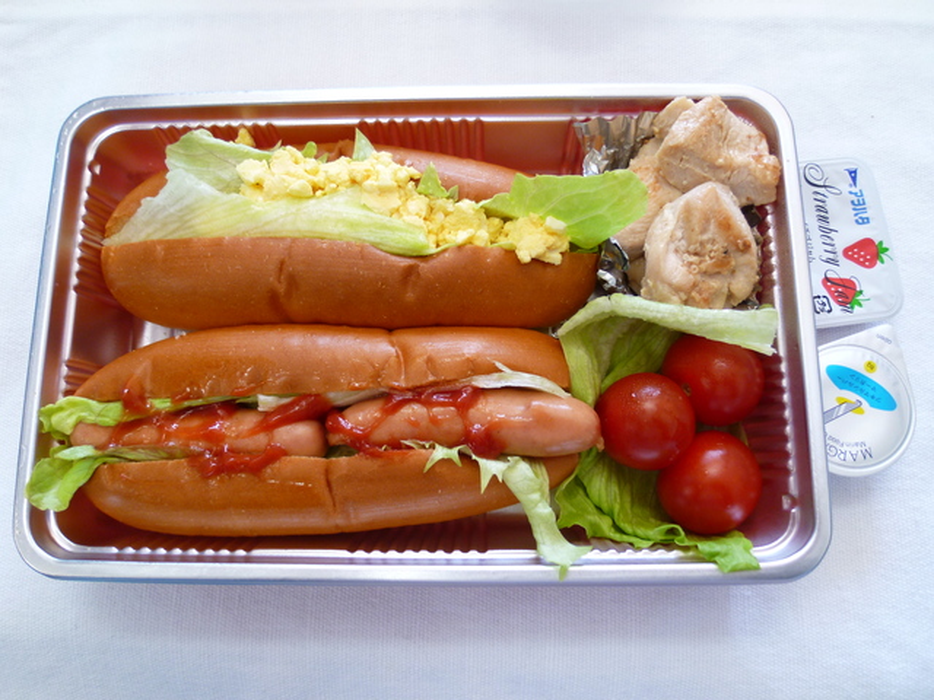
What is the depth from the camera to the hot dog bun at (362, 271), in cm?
21.1
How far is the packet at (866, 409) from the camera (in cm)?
21.8
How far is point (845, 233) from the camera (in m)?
0.220
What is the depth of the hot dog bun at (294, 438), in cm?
20.0
